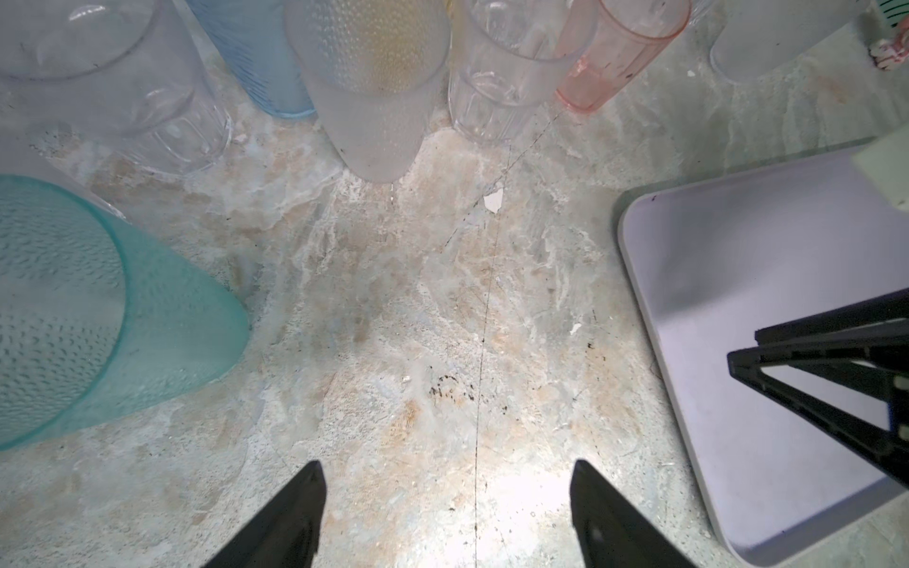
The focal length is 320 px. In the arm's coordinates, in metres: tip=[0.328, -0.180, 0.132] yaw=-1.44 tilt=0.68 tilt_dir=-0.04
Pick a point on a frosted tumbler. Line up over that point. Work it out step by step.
Frosted tumbler: at (370, 48)
Going straight down, the gripper lands at: (418, 412)
Gap right in the image ≈ -0.031 m
Gap up in the image ≈ 0.163 m
Image right, in the arm's axes = (cos(yaw), sin(yaw)) = (cos(-1.44), sin(-1.44)) = (0.130, -0.991)
Image up, in the arm's axes = (-sin(yaw), cos(yaw)) = (0.991, 0.130)
Move = gap right × image right + gap up × image up = -0.031 × (0.130, -0.991) + 0.163 × (0.991, 0.130) = (0.158, 0.052) m
New position = tip + move = (0.328, -0.180) + (0.158, 0.052) = (0.486, -0.128) m
Length of the move = √(0.158² + 0.052²) = 0.166 m
Lined up before the move (within 0.02 m)? 0.166 ≥ 0.02, so no
